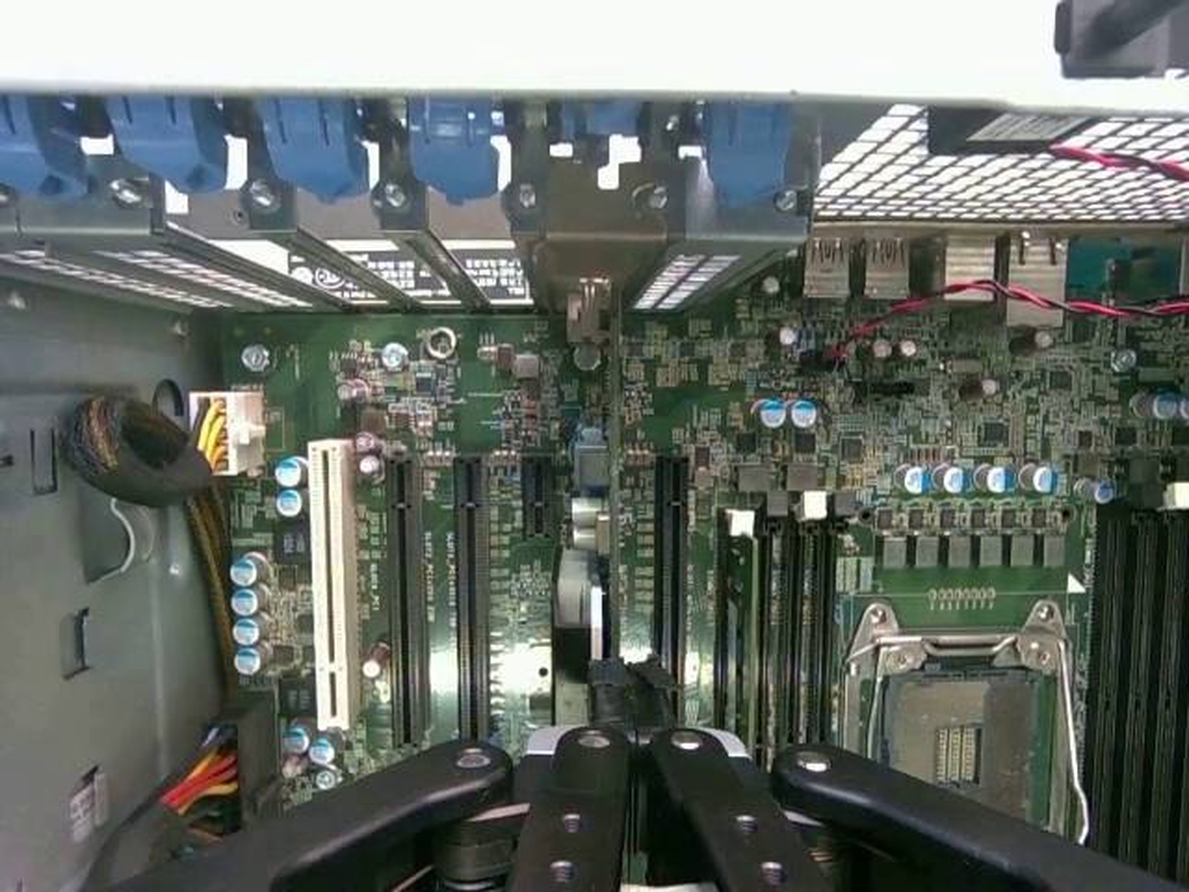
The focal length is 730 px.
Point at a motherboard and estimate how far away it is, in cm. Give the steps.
Position in the image: (840, 530)
Edge pixels: (232, 518), (1095, 554)
Apparent size = sqrt((1095 - 232)**2 + (554 - 518)**2) = 864 px
Real size ~ 27.3 cm
Distance from the camera = focal length * real size / apparent size = 730 * 27.3 / 864 = 23.1 cm
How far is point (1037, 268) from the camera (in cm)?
19.8
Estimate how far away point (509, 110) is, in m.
0.107
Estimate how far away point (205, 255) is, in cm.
13.4
